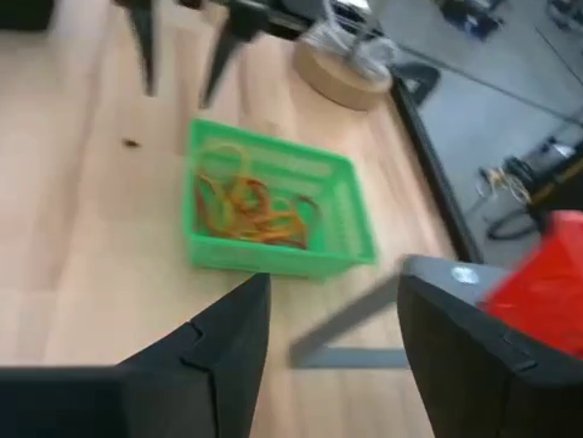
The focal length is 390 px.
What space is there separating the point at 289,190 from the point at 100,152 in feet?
0.55

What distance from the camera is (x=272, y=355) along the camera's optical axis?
292 mm

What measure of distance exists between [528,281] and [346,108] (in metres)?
0.41

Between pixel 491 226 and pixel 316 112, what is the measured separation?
1.93 m

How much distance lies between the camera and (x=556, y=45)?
4.08m

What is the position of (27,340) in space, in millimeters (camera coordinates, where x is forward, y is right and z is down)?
(236, -156, 71)

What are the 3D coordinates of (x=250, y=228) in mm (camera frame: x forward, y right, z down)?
(339, -34, 8)

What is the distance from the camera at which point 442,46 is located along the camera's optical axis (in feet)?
10.85

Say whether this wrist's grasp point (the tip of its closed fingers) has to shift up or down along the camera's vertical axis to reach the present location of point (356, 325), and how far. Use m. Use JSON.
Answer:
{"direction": "down", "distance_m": 0.041}

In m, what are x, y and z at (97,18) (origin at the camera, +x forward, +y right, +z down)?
(0.423, -0.205, -0.211)

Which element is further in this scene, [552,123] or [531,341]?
[552,123]

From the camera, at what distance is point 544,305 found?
6.08 inches

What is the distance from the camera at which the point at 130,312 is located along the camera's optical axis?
269 millimetres

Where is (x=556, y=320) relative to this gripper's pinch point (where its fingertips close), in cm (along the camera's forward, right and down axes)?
(3.9, 8.8, 2.0)

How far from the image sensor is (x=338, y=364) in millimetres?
308

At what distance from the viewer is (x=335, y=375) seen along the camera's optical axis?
0.30m

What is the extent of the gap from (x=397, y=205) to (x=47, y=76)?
1.217 ft

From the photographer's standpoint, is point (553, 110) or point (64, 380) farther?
point (553, 110)

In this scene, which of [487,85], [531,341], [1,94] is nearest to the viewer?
[531,341]

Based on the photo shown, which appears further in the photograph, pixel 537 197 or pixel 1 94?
pixel 537 197

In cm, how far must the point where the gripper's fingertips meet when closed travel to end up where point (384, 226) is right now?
32.9

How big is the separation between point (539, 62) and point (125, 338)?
17.159ft

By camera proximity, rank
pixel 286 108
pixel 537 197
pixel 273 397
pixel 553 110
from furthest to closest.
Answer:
pixel 553 110
pixel 537 197
pixel 286 108
pixel 273 397

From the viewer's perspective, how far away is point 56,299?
25.4 cm

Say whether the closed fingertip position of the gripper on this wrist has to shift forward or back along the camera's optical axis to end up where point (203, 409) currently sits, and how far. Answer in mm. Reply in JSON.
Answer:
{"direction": "back", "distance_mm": 54}

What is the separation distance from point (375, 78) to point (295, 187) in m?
0.24

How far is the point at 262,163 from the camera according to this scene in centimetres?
35.5
